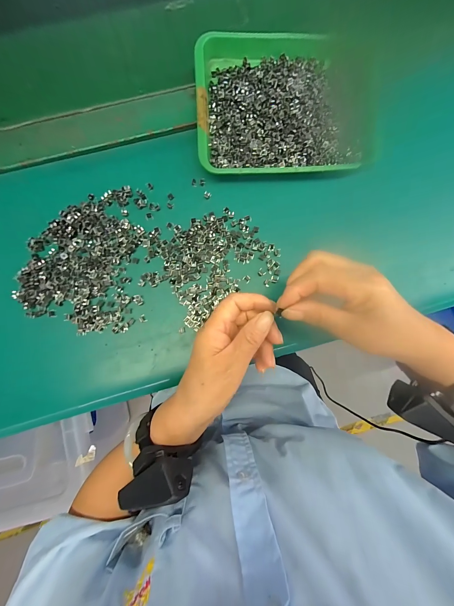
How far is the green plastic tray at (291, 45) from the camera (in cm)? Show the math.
Endpoints: (196, 112), (372, 112)
Real size: about 21.8 cm
Size in the image = 372 - 196 = 176 px
Focal length: about 250 px
Depth = focal length * real size / size in the image = 250 * 21.8 / 176 = 31.0 cm
